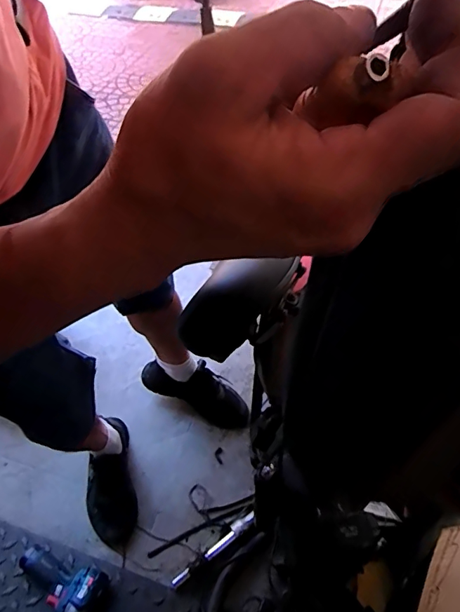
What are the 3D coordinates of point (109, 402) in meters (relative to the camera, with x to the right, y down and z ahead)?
(-0.313, 0.248, 1.173)

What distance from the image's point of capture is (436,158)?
139 mm

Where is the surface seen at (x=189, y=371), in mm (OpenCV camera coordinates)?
(-96, 155, 1088)

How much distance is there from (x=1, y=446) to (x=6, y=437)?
2.6cm

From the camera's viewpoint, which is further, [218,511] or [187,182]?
[218,511]

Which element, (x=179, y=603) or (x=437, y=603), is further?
(x=179, y=603)

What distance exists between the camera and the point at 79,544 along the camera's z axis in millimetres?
1012

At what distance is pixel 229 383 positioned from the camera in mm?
1159

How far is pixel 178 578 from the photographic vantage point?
0.931m

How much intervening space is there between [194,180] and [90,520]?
3.527ft

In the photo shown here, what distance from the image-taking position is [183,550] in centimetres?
99.0

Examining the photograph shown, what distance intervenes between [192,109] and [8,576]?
3.645 feet

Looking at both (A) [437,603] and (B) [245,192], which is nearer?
(B) [245,192]

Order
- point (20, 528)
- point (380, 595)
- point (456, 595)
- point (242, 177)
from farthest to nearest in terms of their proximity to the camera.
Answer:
point (20, 528)
point (380, 595)
point (456, 595)
point (242, 177)

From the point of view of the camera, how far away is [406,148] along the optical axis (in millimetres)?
136

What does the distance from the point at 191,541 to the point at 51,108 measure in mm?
904

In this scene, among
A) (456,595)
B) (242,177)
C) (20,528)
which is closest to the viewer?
(242,177)

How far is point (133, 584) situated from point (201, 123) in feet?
3.434

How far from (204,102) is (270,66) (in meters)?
0.024

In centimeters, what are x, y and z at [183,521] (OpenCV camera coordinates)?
(-10.4, 47.9, 102.1)

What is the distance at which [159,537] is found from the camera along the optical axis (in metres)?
1.009

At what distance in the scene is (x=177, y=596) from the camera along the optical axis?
95.0cm

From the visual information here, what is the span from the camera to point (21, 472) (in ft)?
3.601
